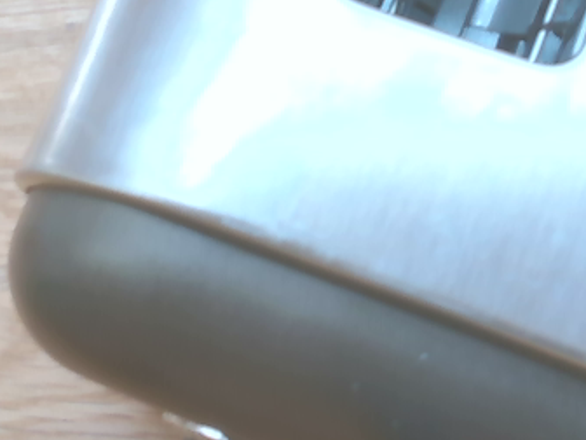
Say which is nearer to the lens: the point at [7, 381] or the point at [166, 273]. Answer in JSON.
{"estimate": "point at [166, 273]"}

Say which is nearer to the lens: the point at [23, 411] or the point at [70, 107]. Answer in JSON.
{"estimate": "point at [70, 107]"}

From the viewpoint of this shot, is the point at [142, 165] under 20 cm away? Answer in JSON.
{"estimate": true}

